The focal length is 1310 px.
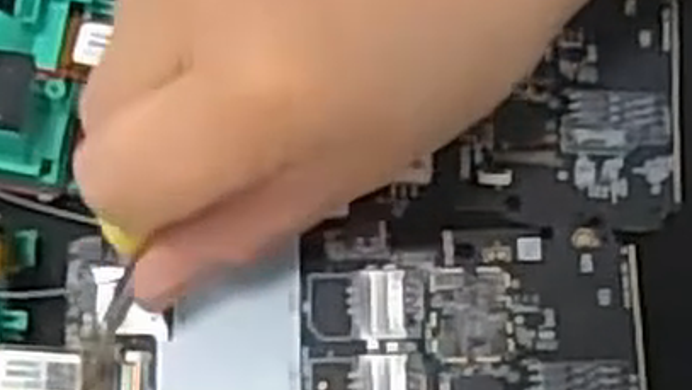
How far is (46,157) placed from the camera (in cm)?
30.0

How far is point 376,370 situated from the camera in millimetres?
294

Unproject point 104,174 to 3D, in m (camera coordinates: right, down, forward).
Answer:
(-0.046, -0.004, 0.253)

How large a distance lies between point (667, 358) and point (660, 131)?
0.058 meters

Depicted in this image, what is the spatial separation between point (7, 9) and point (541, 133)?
126 millimetres

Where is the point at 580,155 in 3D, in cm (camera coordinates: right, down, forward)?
(5.6, -0.9, 31.1)

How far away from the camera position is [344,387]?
0.294 m

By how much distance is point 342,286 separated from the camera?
11.87 inches

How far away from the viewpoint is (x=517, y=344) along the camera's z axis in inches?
11.65

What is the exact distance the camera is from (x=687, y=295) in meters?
0.329

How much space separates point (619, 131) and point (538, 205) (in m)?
0.027

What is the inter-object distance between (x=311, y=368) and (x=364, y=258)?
0.029 meters

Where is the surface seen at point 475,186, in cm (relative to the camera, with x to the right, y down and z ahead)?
(3.1, -0.2, 31.0)

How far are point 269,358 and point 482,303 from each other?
0.165 feet

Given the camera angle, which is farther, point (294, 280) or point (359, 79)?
point (294, 280)

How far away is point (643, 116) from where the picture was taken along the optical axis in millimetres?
312

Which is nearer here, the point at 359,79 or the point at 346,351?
the point at 359,79

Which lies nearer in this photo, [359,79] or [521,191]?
[359,79]

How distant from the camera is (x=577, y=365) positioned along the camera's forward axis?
29.3 centimetres

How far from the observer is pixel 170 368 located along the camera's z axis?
0.296 m
